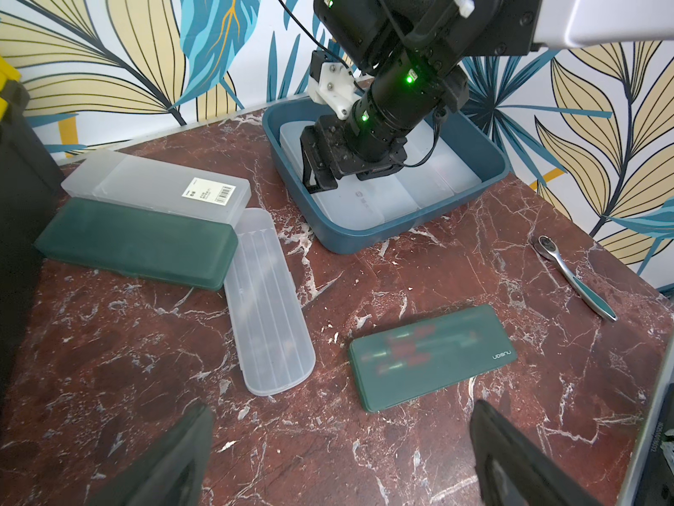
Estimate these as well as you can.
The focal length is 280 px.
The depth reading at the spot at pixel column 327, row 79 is 32.0 cm.
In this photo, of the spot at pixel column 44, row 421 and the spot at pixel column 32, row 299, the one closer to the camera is the spot at pixel column 44, row 421.
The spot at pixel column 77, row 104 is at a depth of 38.9 cm.
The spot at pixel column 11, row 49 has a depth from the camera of 32.2 cm.
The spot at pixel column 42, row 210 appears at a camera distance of 32.3 cm.
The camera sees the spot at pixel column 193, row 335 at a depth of 31.0 cm.
